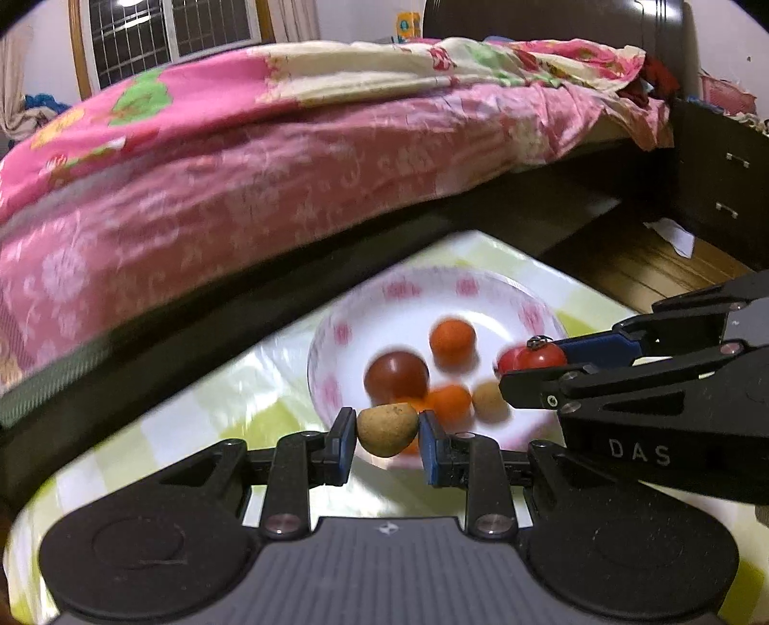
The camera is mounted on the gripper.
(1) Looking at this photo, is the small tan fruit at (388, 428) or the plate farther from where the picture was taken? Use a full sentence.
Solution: Out of the small tan fruit at (388, 428) and the plate, the one further from the camera is the plate.
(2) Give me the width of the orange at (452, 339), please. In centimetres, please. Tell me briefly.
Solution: The width of the orange at (452, 339) is 3.3 cm.
